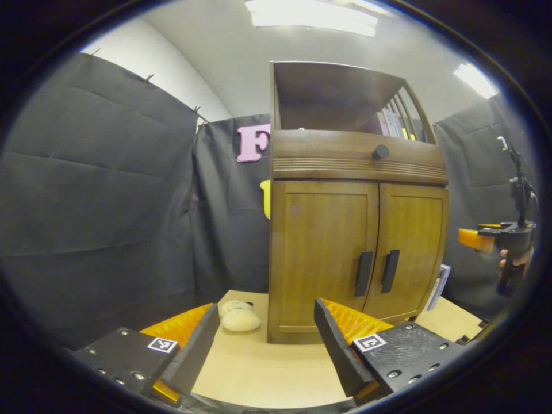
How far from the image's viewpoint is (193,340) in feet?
0.218

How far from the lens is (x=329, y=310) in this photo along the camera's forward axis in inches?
4.26

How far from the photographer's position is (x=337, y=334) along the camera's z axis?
7.7 centimetres

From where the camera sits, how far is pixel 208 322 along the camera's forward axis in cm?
9.5

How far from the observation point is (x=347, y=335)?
74 mm

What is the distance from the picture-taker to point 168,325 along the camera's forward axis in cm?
7.5

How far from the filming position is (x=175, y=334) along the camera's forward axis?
0.068 meters

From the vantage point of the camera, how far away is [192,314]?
0.317ft
